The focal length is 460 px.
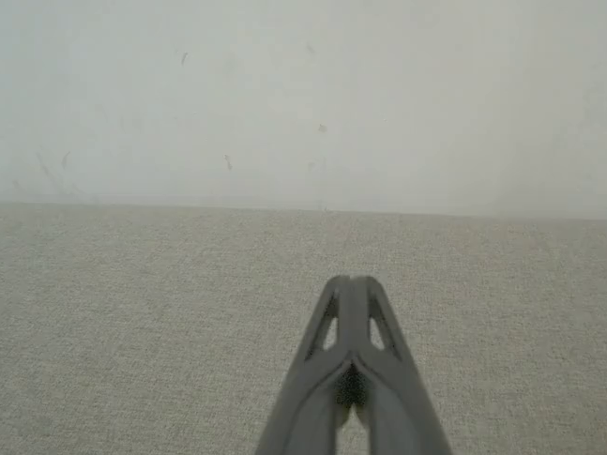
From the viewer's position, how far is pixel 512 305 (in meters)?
0.307

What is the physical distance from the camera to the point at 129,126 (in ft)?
1.995

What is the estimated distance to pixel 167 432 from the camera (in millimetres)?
243

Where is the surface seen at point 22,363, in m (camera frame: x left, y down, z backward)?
(0.168, 0.082, -0.294)

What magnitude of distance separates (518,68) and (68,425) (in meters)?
0.492

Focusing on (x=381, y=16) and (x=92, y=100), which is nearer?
(x=381, y=16)

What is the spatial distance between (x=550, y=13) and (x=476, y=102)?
0.111 m

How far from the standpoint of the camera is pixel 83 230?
453 millimetres

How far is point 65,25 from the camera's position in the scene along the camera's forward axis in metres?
0.554

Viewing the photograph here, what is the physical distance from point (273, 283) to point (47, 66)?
17.47 inches

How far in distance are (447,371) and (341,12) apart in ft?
1.243

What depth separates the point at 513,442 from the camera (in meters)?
0.220

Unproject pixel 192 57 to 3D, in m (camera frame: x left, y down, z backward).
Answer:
(0.124, -0.193, -0.540)

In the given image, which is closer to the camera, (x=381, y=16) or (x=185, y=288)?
(x=185, y=288)

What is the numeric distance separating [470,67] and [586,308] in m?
0.288

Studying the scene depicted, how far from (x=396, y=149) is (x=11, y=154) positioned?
52.6 centimetres

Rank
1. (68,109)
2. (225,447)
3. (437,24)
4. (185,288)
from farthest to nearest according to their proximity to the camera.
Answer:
1. (68,109)
2. (437,24)
3. (185,288)
4. (225,447)

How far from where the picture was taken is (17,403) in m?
0.267

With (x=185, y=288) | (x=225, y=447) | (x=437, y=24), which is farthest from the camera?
(x=437, y=24)

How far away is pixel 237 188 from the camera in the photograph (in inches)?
24.60

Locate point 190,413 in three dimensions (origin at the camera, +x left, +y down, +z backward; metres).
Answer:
(0.059, 0.098, -0.251)

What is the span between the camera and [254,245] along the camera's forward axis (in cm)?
40.2
